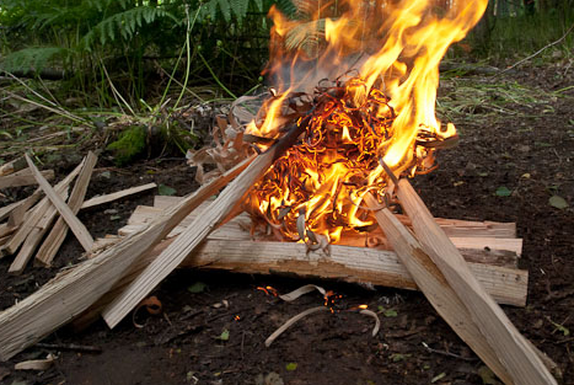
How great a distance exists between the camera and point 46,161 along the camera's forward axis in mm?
3053

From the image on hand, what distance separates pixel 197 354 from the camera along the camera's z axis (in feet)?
4.85

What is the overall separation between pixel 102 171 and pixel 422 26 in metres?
1.98

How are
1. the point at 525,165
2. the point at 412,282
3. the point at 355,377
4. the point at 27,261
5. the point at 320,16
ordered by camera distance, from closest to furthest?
the point at 355,377, the point at 412,282, the point at 27,261, the point at 525,165, the point at 320,16

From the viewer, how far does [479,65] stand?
5.73 meters

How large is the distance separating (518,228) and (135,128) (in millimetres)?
2340

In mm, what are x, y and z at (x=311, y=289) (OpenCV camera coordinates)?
(86, 336, 1717)

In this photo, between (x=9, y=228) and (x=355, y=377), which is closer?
(x=355, y=377)

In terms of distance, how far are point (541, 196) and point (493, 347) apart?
135cm

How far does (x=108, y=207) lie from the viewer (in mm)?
2538

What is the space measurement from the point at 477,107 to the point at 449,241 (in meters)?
3.00

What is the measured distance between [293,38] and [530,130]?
1853mm

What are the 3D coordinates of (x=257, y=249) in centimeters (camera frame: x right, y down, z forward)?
(-10, 20, 176)

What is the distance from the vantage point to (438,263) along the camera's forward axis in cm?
150

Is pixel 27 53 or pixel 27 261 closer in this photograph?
pixel 27 261

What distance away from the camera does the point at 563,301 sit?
1.59m

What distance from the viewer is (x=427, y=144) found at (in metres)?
2.03

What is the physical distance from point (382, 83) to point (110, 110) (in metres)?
2.58

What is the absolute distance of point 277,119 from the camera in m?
1.97

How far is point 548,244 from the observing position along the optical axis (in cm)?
193

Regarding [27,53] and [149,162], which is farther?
[27,53]

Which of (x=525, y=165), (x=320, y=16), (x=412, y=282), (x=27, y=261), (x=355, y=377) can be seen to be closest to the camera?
(x=355, y=377)

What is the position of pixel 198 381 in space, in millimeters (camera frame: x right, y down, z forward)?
(-242, 519, 1377)
